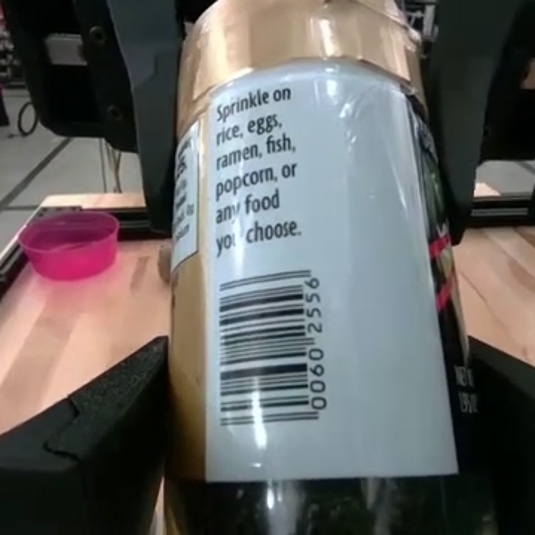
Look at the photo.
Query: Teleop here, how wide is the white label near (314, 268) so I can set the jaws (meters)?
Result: Maybe 0.037 m.
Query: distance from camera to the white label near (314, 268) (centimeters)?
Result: It's 7.6 cm away.
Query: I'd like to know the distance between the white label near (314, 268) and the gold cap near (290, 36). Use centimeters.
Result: About 5.0 cm apart.
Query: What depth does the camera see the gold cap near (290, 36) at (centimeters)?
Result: The depth is 9.5 cm.
